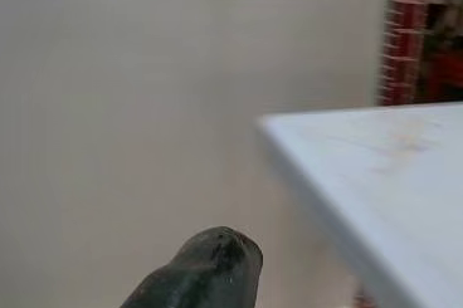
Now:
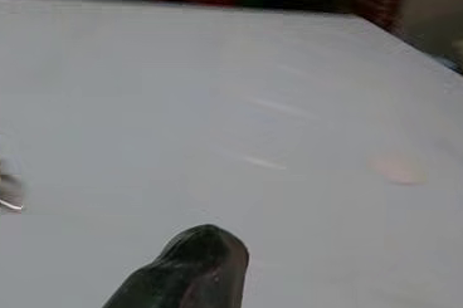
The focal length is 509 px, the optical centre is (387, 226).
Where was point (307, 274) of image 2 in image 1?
out of view
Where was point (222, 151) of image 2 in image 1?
out of view
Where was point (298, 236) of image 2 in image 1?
out of view
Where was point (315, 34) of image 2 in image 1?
out of view
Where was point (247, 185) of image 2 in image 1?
out of view
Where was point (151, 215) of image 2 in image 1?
out of view
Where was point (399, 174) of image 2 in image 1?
out of view
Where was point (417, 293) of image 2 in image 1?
out of view
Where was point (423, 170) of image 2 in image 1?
out of view
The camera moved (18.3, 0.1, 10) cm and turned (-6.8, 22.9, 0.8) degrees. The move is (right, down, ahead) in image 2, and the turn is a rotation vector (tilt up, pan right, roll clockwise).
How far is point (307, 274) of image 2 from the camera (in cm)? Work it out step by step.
In image 1: out of view, so can't triangulate
Depth by eye ≈ 29.4 cm
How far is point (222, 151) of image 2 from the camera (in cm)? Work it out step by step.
In image 1: out of view, so can't triangulate
Depth by eye ≈ 37.3 cm
